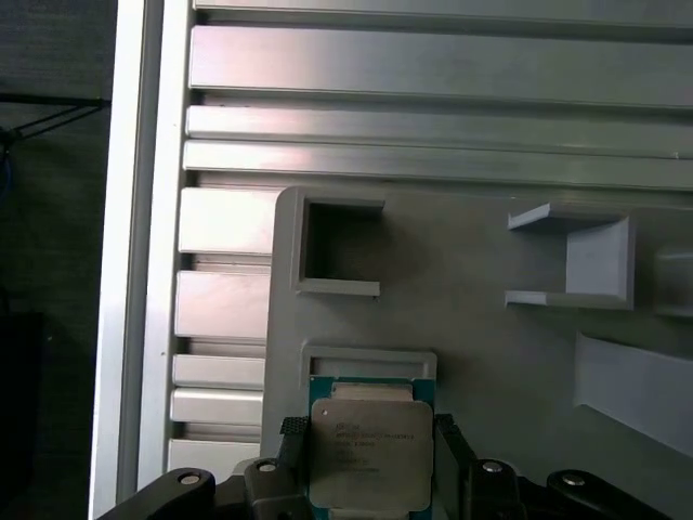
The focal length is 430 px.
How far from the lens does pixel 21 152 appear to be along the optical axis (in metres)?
1.08

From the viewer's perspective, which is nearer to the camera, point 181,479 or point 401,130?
point 181,479

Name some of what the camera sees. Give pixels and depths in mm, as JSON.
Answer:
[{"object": "cpu", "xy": [370, 449], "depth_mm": 145}]

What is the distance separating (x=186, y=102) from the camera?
0.21m

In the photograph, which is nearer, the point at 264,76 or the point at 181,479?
the point at 181,479

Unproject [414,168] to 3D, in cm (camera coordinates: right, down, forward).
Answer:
(3.3, -4.6, 20.5)

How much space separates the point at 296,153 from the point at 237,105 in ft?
0.12

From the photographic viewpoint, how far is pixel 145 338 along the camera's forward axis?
204 mm

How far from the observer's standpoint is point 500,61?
20.7 cm

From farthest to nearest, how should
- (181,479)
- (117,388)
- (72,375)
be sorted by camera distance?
(72,375)
(117,388)
(181,479)

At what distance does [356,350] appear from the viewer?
0.18 m

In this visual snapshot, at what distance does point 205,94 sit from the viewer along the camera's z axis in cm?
21.0

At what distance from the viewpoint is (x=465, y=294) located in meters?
0.20

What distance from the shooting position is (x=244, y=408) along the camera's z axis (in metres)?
0.20

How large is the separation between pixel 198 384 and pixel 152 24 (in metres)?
0.18

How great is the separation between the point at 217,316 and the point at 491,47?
7.30 inches

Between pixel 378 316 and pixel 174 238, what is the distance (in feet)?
0.34

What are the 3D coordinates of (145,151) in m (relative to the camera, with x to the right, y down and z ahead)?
(-0.097, -0.055, 0.208)
